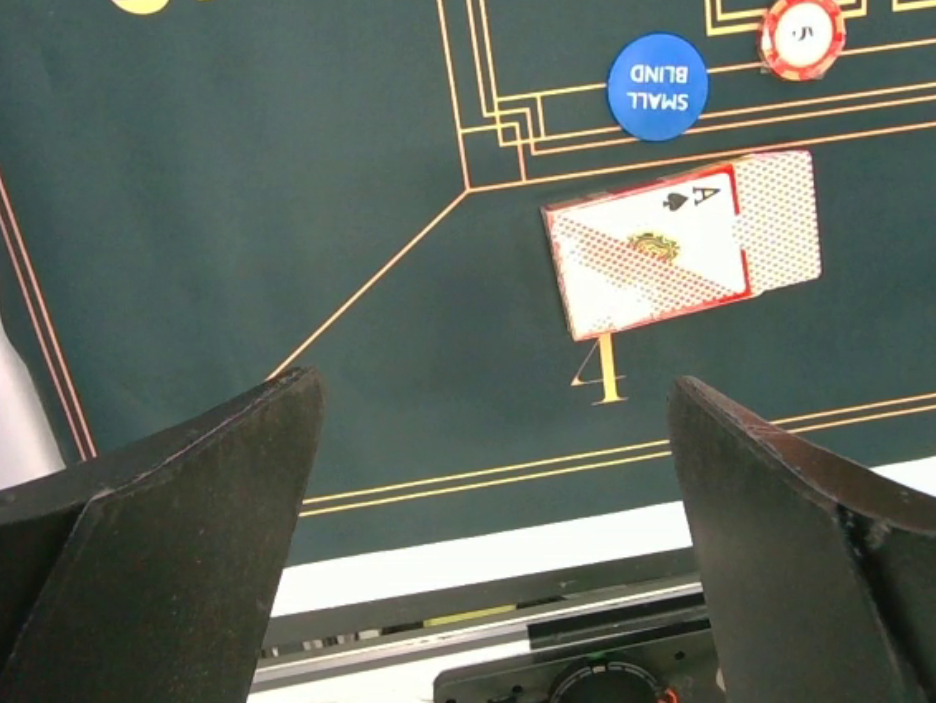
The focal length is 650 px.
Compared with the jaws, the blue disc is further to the right in the image.
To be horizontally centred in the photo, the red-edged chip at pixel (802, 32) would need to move left.
